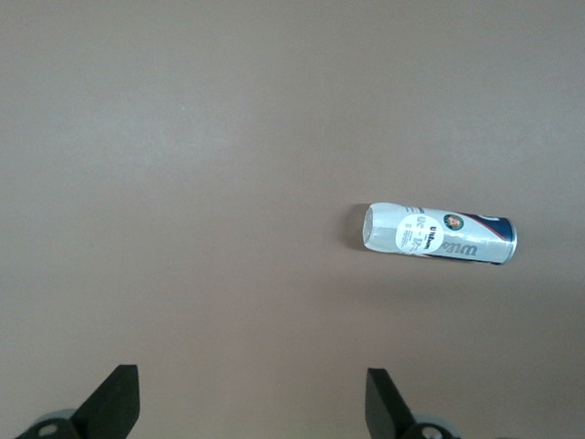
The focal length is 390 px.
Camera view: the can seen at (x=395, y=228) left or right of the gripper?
right

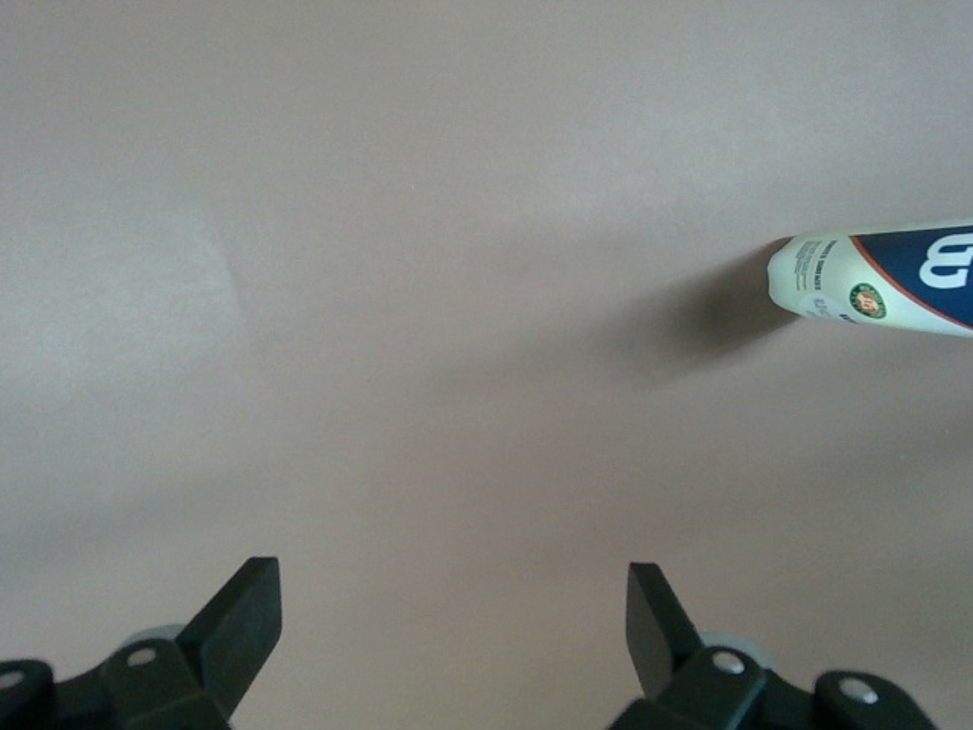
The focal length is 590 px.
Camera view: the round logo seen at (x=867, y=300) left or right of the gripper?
right

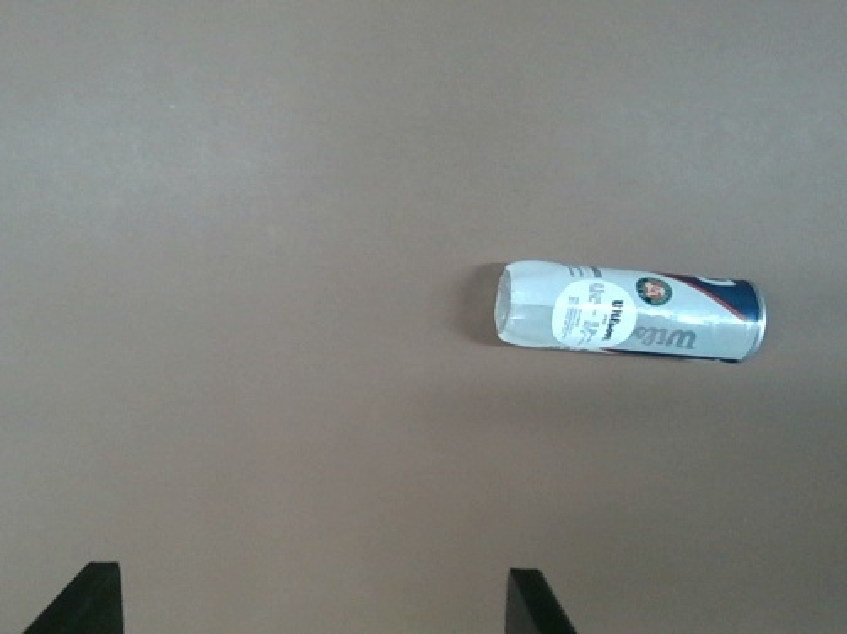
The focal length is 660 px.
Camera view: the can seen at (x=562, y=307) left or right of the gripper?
right

